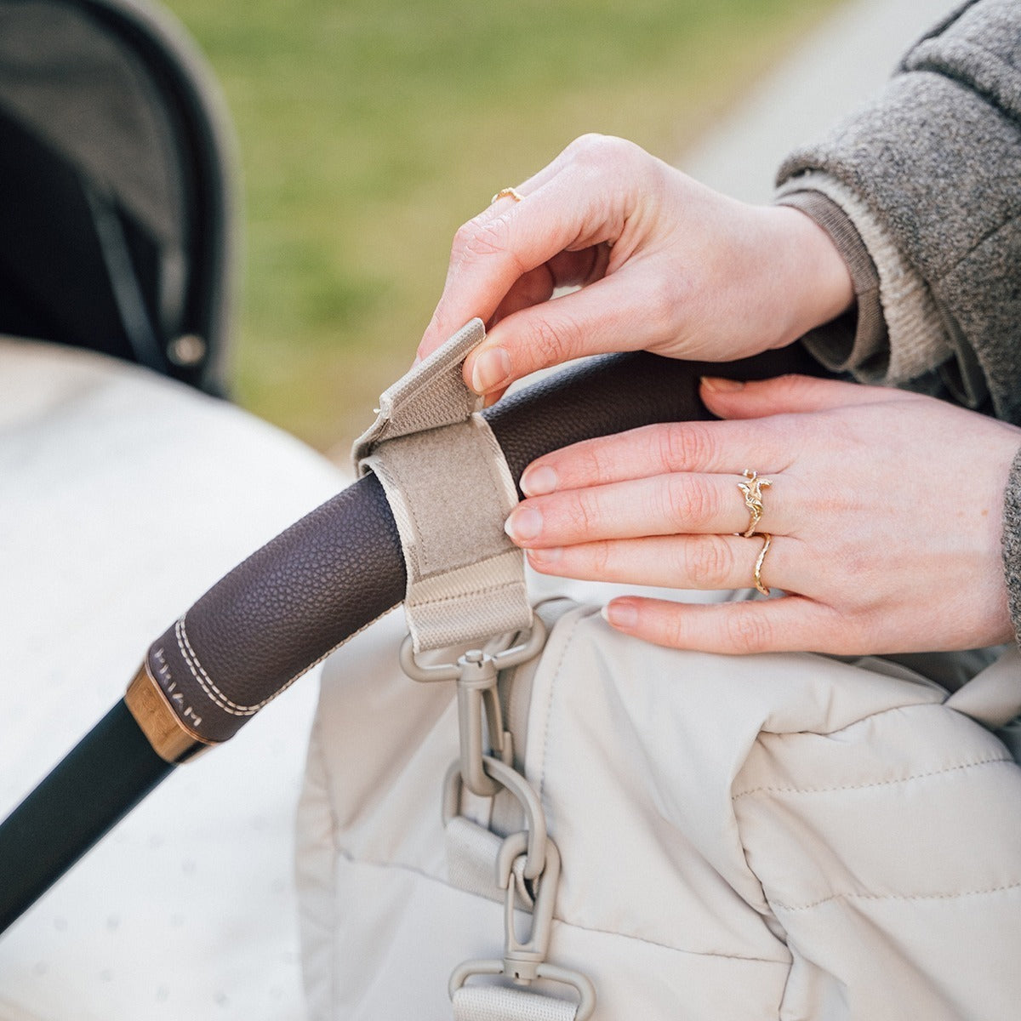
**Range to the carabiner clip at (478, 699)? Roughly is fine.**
46 centimetres

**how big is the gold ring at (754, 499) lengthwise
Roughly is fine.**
2 centimetres

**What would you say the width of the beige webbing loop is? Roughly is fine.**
3 centimetres

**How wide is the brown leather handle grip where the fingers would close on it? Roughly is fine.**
3 centimetres

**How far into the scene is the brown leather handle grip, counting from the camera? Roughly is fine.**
44 centimetres

